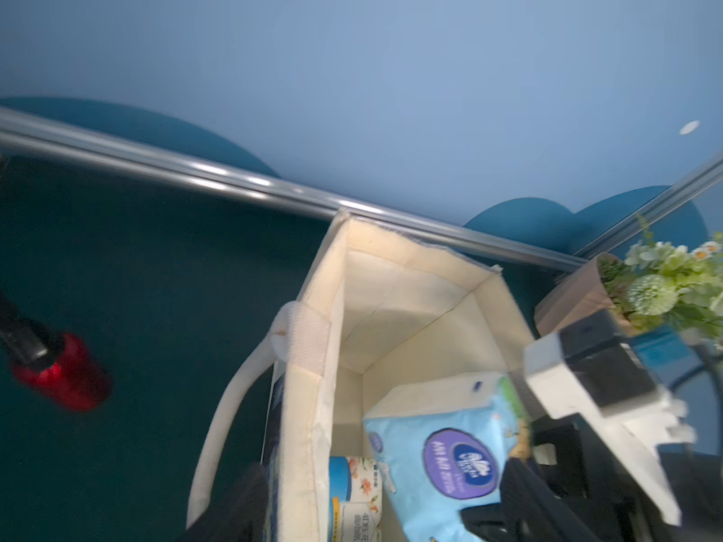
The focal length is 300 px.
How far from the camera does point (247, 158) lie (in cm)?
49.6

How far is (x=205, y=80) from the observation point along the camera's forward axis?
1.304 feet

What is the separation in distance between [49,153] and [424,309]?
0.497 metres

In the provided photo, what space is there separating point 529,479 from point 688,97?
0.644 metres

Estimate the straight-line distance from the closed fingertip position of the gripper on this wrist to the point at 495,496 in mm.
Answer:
156

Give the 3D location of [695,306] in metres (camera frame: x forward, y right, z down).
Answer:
(0.450, 0.549, 0.054)

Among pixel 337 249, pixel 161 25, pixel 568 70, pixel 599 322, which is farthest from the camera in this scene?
pixel 568 70

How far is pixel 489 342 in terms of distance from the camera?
27.1cm

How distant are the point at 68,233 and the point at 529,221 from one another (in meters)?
0.777

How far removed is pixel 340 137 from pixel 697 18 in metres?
0.460

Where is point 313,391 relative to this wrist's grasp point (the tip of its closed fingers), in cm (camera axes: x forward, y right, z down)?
(8.3, -3.5, 1.0)

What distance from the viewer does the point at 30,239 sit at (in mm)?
399

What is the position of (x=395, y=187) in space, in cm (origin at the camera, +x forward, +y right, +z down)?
(55.3, 6.4, -13.8)

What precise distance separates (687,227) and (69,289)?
3.413ft

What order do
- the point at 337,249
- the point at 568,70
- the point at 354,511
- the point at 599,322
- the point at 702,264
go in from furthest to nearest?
the point at 702,264
the point at 568,70
the point at 354,511
the point at 337,249
the point at 599,322

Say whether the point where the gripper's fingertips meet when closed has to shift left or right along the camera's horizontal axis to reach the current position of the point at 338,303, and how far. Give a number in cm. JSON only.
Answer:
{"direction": "left", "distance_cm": 2.3}

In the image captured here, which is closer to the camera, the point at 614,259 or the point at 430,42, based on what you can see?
the point at 430,42

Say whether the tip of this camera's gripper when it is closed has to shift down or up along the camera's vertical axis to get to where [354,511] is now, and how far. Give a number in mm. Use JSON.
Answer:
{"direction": "down", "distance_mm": 187}

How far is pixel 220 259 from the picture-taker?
46.8 centimetres

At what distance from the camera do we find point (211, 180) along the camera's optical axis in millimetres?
476

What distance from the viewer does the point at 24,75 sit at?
38.5 centimetres

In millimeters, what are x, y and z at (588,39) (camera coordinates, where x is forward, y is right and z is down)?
(365, 279, -264)

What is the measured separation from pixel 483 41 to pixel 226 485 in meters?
0.567

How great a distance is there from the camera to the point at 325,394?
18.4 centimetres

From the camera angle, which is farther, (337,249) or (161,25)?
(161,25)

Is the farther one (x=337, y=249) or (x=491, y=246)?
(x=491, y=246)

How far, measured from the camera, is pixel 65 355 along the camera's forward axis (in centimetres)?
26.3
